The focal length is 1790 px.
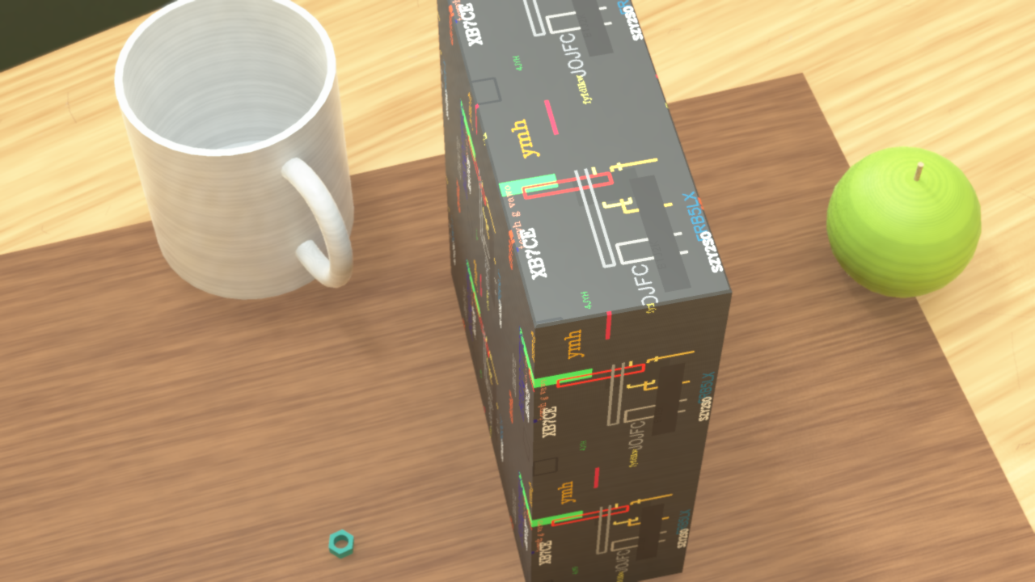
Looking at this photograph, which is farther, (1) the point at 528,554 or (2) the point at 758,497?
(2) the point at 758,497

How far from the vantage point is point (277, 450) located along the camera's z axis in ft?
2.49

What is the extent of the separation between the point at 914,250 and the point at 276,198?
0.886 ft

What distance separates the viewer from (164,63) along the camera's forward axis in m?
0.78

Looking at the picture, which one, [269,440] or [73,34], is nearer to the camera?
[269,440]

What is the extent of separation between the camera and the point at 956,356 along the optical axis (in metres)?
0.79

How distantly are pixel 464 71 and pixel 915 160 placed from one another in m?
0.25

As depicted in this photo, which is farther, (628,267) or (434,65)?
(434,65)

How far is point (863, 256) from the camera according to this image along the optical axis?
76.9 cm

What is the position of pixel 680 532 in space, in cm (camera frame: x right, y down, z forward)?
(6.3, 9.4, 69.5)

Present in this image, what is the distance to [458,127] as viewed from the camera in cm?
66.6

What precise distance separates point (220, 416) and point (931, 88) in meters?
0.38

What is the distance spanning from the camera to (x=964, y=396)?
0.78 metres

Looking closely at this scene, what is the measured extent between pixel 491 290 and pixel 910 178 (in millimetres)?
213

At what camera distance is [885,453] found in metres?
0.76

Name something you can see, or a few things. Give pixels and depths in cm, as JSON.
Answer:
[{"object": "nut", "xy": [340, 537], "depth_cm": 73.4}]

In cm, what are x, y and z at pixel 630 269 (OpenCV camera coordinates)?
(3.5, -0.7, 56.3)

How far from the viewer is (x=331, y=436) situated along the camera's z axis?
76.3 cm
